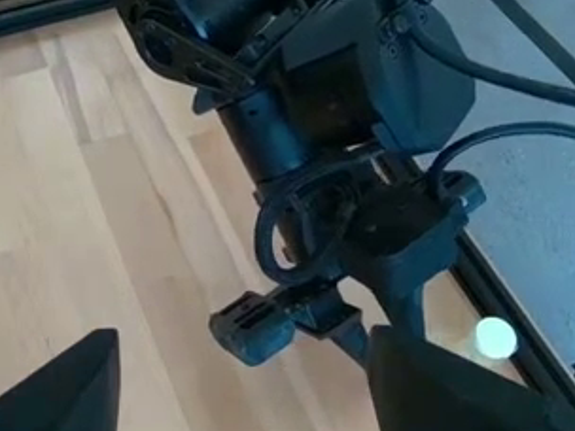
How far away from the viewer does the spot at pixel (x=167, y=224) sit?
~50.5 cm
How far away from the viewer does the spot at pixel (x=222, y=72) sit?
~31.1 cm
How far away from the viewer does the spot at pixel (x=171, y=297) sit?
~46.9 cm
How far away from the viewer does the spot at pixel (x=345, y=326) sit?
~35.9 cm
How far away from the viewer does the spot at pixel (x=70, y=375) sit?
~7.9 cm
